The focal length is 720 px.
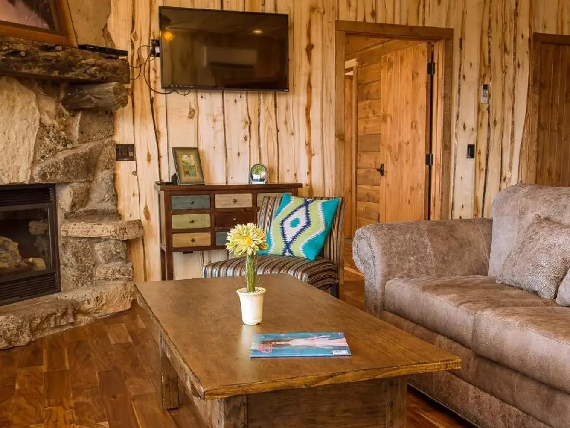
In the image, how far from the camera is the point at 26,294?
14.8 feet

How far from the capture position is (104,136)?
4917 mm

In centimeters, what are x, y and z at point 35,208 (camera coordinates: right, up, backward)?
(-157, 3, -461)

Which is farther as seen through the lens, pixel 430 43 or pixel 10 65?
pixel 430 43

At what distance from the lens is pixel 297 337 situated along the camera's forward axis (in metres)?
2.07

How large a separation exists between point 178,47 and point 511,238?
2.80 metres

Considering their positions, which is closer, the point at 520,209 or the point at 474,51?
the point at 520,209

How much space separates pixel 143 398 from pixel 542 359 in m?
1.72

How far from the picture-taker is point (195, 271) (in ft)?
17.5

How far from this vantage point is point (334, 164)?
221 inches

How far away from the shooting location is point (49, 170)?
4.48m

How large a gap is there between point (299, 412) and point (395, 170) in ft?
16.6

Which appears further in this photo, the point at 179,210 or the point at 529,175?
the point at 529,175

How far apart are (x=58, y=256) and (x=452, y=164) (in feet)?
10.5

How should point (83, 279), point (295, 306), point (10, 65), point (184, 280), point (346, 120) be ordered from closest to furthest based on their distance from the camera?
point (295, 306)
point (184, 280)
point (10, 65)
point (83, 279)
point (346, 120)

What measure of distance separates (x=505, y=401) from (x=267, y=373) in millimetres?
1067

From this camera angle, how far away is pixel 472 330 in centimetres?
262

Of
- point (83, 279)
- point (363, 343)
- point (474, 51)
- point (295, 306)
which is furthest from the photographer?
point (474, 51)

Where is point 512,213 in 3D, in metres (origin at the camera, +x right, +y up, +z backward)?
(1.10, 0.00, -3.43)

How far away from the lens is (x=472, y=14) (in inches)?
232

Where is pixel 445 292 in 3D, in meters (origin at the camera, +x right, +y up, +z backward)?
(0.67, -0.33, -2.94)

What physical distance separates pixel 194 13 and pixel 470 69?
2.32m

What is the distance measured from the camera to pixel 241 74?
5243 mm
